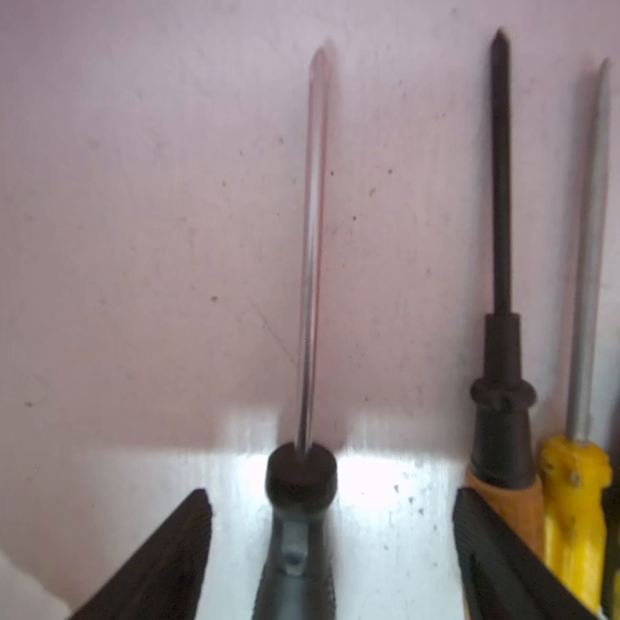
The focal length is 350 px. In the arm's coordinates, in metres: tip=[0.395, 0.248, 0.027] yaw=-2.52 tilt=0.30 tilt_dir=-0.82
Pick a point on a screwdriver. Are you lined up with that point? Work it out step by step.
Screwdriver: pixel (300, 475)
Where the gripper would land: (345, 475)
Offset right in the picture ≈ -0.011 m
Offset up in the picture ≈ 0.010 m
Picture right, in the arm's axes = (cos(yaw), sin(yaw)) = (cos(-2.52), sin(-2.52)) = (-0.813, -0.582)
Picture up, in the arm's axes = (-sin(yaw), cos(yaw)) = (0.582, -0.813)
Move = offset right × picture right + offset up × picture up = -0.011 × (-0.813, -0.582) + 0.010 × (0.582, -0.813) = (0.015, -0.002) m
Target = tip + move = (0.395, 0.248) + (0.015, -0.002) = (0.410, 0.246) m
Distance to move = √(0.015² + (-0.002)²) = 0.015 m
Lined up (within 0.02 m)? 0.015 < 0.02, so yes
